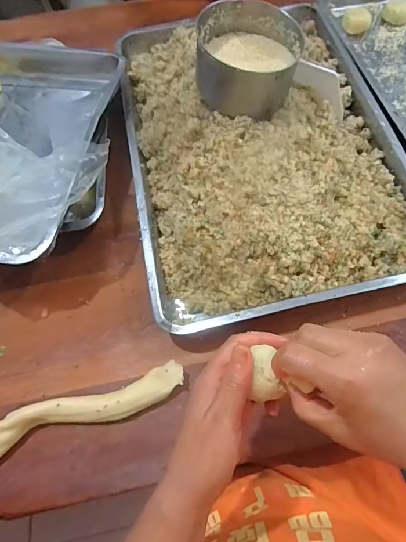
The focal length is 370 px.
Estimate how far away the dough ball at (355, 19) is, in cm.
73.1
